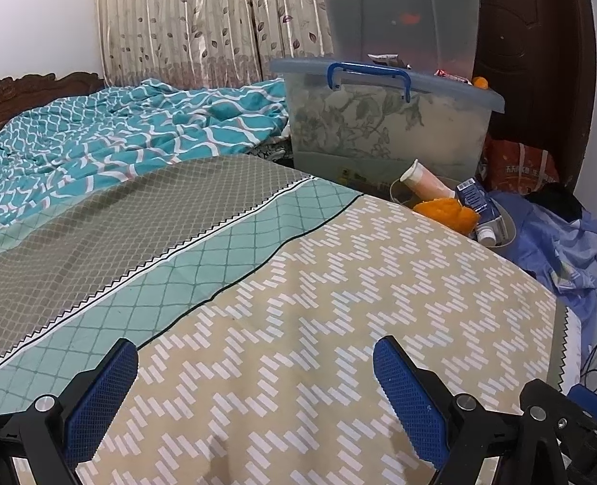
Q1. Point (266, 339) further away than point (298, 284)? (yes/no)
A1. No

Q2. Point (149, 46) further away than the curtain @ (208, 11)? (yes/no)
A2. Yes

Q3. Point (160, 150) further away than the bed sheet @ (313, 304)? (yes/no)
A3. Yes

